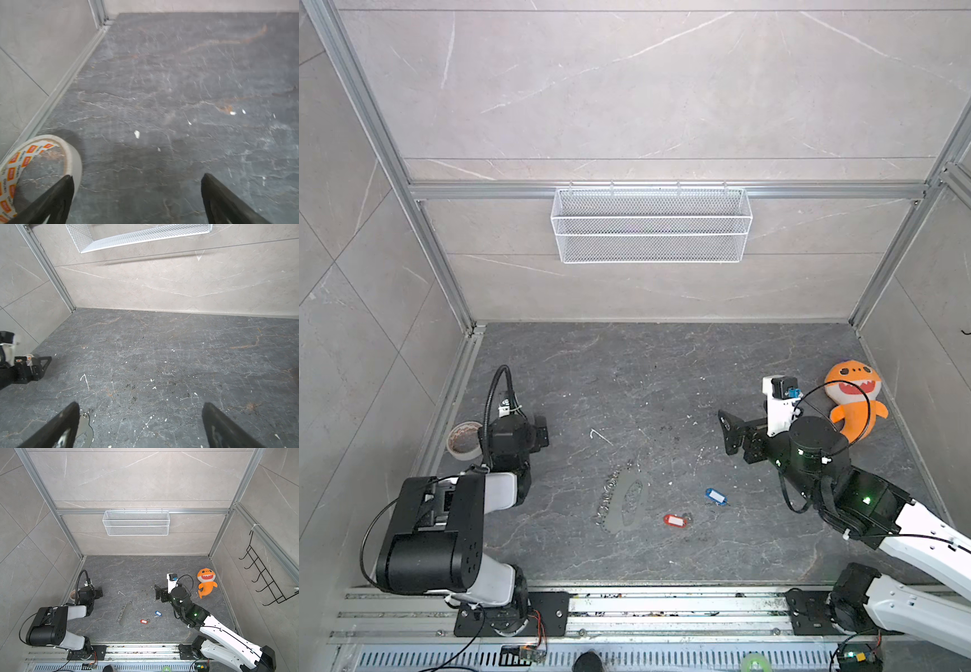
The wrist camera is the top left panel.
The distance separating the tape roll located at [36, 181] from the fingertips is 13.8 centimeters.
